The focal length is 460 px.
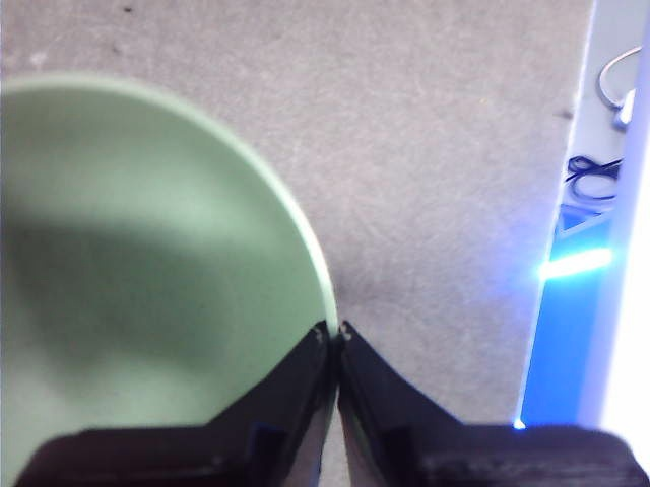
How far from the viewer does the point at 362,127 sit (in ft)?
0.849

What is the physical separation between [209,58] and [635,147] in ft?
0.753

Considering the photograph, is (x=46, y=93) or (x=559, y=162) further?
(x=559, y=162)

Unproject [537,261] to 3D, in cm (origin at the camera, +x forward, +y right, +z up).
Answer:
(25.2, 11.2, -0.9)

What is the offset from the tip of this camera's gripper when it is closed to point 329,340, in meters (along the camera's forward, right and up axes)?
(-0.014, -0.001, 0.002)

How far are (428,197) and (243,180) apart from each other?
0.135 meters

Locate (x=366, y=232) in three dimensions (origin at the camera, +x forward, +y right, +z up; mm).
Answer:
(253, 18, 6)

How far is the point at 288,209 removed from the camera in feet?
0.463

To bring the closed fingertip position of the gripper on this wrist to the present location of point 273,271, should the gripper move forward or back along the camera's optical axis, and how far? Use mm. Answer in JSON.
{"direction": "forward", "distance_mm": 24}

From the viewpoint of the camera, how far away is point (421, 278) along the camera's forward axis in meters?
0.251

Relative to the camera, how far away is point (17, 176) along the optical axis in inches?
5.81

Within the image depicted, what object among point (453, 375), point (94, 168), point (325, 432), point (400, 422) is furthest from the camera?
point (453, 375)

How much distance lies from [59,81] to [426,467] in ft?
0.448

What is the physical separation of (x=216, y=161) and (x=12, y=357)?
0.330 feet

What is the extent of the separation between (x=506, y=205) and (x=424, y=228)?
1.87 inches

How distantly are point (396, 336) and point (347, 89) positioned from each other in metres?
0.140

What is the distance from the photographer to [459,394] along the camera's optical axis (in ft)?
0.806

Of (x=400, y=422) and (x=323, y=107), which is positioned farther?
(x=323, y=107)

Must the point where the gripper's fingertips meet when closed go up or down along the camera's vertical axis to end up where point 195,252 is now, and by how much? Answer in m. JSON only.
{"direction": "up", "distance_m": 0.024}

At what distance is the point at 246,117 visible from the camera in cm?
25.8

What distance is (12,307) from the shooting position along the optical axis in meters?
0.162

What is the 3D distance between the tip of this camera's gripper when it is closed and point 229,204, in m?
0.059

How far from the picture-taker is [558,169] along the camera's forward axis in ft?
0.846

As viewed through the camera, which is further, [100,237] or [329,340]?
[100,237]

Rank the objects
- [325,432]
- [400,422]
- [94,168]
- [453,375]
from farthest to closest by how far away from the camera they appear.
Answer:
1. [453,375]
2. [94,168]
3. [325,432]
4. [400,422]

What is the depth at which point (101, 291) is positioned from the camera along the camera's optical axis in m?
0.173

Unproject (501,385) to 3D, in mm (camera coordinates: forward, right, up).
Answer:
(246, 90, -75)
